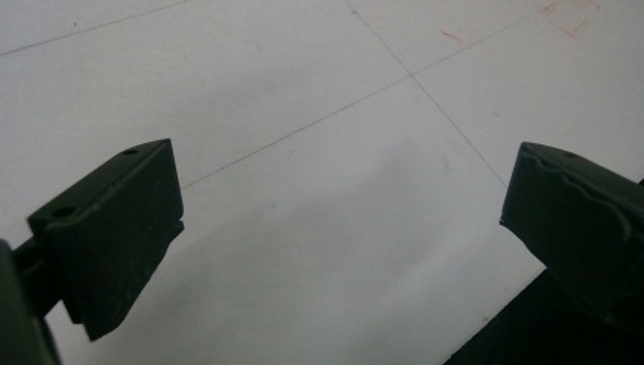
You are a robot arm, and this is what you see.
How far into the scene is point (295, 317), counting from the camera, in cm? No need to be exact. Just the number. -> 12
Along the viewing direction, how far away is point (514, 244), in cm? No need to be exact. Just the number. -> 14
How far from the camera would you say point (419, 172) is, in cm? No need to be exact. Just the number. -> 15
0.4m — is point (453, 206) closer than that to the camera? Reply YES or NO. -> YES
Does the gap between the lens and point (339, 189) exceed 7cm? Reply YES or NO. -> YES
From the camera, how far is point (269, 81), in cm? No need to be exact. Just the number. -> 15
